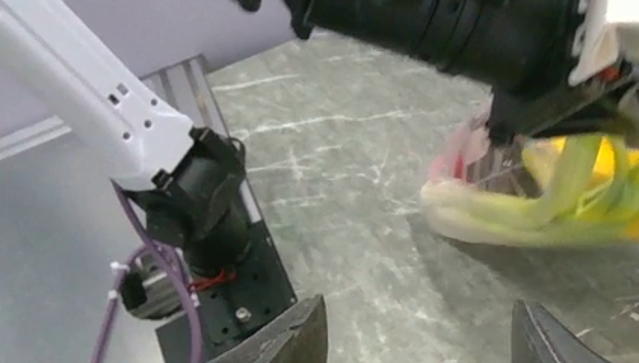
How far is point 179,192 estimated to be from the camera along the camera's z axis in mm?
542

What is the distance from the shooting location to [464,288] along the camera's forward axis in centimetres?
57.4

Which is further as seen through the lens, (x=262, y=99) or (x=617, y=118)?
(x=262, y=99)

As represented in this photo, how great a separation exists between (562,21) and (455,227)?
313 mm

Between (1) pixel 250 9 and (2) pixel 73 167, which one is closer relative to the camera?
(1) pixel 250 9

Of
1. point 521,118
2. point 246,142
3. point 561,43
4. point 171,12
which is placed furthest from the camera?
point 171,12

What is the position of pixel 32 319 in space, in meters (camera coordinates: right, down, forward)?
(-0.267, 0.133, 0.671)

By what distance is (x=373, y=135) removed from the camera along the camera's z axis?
0.717 meters

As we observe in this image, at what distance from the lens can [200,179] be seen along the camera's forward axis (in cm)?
55.2

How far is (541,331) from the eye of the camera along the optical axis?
0.356ft

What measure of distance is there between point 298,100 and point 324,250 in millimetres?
210

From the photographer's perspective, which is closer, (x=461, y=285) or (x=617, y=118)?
(x=617, y=118)

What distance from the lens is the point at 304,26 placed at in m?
0.293

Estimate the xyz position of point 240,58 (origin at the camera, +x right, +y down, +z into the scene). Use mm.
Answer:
(-95, -154, 878)

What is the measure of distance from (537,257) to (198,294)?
0.314 metres

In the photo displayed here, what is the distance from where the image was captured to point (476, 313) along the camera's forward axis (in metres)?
0.556

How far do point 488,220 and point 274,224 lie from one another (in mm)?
240

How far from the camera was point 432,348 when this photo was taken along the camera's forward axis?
547 mm

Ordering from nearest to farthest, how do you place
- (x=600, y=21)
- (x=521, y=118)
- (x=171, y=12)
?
(x=600, y=21), (x=521, y=118), (x=171, y=12)

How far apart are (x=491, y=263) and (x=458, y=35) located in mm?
349

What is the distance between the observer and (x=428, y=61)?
0.957 ft

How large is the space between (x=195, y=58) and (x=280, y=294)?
371 millimetres

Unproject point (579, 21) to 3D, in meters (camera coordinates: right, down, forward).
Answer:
(0.108, -0.067, 0.265)
